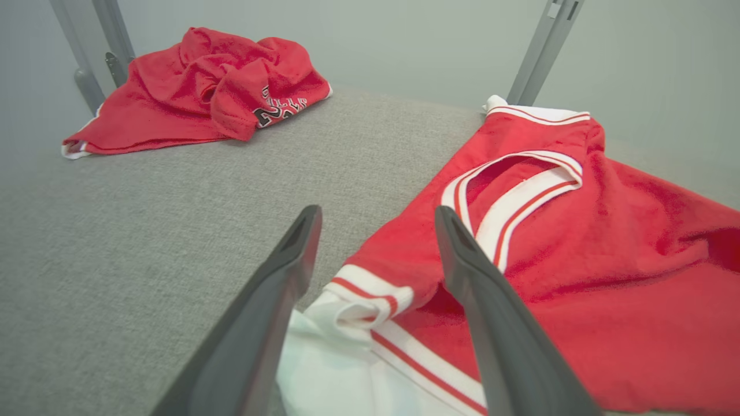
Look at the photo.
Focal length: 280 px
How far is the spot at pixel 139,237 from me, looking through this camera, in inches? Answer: about 6.7 inches
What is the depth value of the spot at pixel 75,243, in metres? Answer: about 0.164 metres
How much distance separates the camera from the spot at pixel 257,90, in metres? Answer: about 0.249 metres
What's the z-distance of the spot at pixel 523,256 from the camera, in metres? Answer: about 0.175 metres
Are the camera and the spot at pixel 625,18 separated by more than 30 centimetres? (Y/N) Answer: Y
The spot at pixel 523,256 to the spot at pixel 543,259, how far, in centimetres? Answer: about 1.5 centimetres
